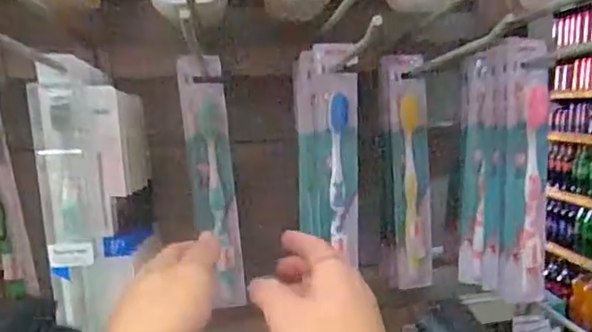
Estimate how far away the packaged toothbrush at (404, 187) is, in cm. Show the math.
Edges: (401, 54), (411, 288)
Actual size parallel to the image plane ≈ 22.5 cm
Size in pixels = √((411 - 401)² + (288 - 54)²) = 234 px
Focal length ≈ 590 px
Depth = focal length · actual size / size in pixels = 590 · 22.5 / 234 = 56.7 cm
